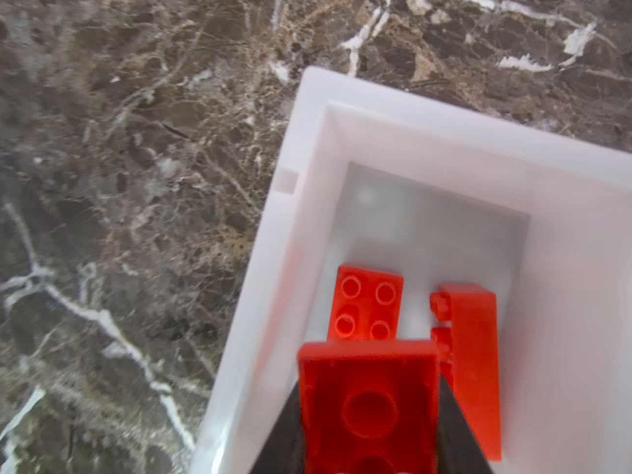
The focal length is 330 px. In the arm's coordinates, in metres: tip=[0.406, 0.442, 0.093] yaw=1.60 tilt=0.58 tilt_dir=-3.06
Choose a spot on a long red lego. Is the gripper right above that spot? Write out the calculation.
Long red lego: at (367, 383)
Spot straight below the gripper: (366, 395)
Gap right in the picture ≈ 0.001 m
Gap up in the picture ≈ 0.012 m
Picture right, in the arm's axes = (cos(yaw), sin(yaw)) = (cos(1.60), sin(1.60)) = (-0.029, 1.000)
Picture up, in the arm's axes = (-sin(yaw), cos(yaw)) = (-1.000, -0.029)
Move = gap right × picture right + gap up × picture up = 0.001 × (-0.029, 1.000) + 0.012 × (-1.000, -0.029) = (-0.012, 0.001) m
Target = tip + move = (0.406, 0.442) + (-0.012, 0.001) = (0.394, 0.443) m
Distance to move = √((-0.012)² + 0.001²) = 0.012 m
Lined up (within 0.02 m)? 0.012 < 0.02, so yes
